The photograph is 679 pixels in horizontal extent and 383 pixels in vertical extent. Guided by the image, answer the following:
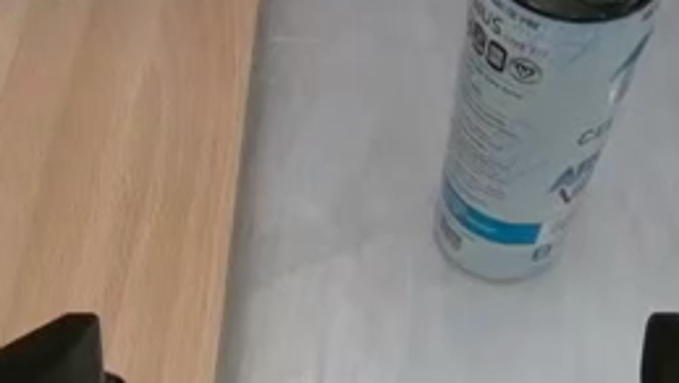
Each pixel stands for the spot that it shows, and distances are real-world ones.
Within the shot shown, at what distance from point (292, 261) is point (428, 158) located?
0.086 meters

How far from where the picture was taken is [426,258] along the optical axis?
0.375m

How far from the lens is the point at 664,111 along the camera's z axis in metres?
0.430

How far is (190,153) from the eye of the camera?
34.5cm

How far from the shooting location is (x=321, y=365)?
343 millimetres

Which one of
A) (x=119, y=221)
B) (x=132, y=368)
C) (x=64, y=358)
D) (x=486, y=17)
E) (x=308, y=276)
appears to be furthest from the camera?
(x=308, y=276)

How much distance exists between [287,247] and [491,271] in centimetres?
8.9

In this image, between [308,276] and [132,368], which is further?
[308,276]

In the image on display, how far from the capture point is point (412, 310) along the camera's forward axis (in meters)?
0.359

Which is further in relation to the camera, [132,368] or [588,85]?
[132,368]

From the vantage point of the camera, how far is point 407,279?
0.368 metres

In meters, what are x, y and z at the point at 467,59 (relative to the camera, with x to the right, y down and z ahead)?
(0.043, -0.044, 0.290)

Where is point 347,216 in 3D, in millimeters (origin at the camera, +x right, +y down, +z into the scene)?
(3, 11, 386)

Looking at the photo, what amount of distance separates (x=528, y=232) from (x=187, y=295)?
0.438 ft

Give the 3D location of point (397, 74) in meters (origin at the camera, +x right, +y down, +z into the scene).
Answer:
(0.029, -0.060, 0.439)

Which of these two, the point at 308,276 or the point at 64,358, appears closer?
the point at 64,358

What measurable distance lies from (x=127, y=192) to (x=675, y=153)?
0.258 meters

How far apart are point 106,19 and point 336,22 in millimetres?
128

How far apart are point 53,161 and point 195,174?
5.9 centimetres

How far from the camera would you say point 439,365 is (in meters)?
0.345

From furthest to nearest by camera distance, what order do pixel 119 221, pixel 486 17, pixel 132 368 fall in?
1. pixel 119 221
2. pixel 132 368
3. pixel 486 17

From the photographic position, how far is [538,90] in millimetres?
267

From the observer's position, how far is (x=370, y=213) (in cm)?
38.8
